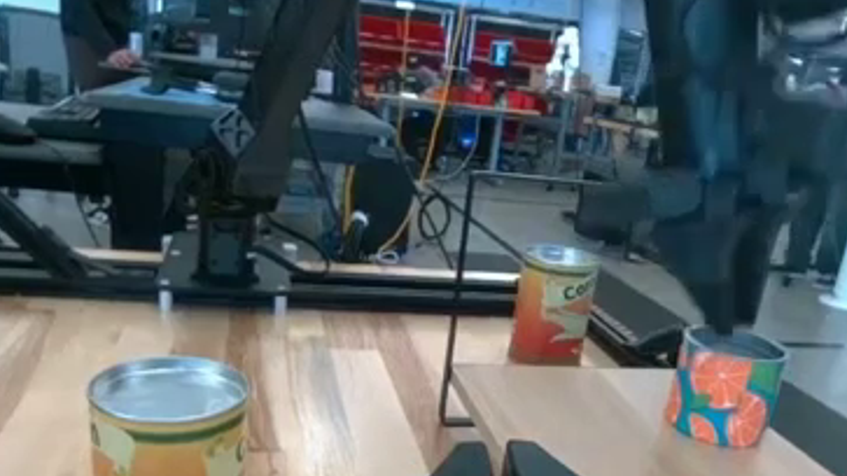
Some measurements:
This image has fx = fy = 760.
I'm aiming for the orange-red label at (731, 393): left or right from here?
Right, I think.
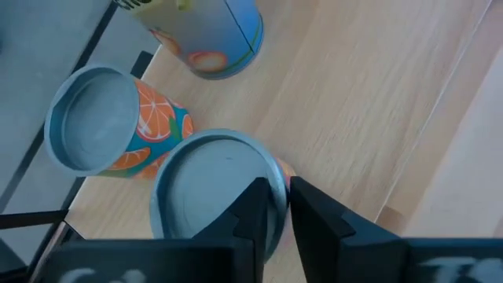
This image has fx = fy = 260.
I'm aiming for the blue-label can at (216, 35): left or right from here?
Left, I think.
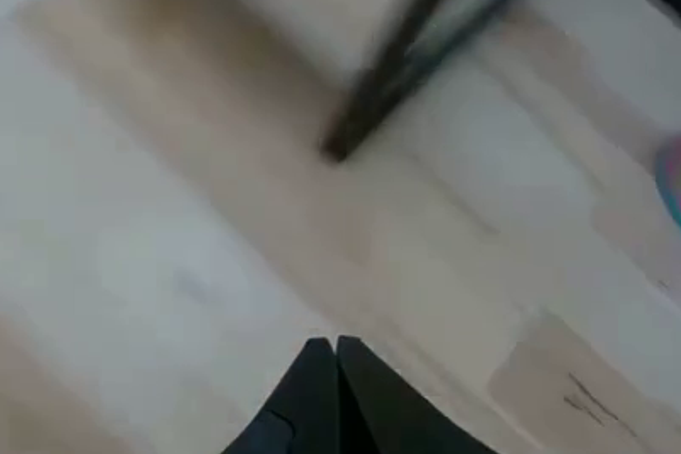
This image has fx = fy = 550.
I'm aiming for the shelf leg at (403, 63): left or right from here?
Right, I think.
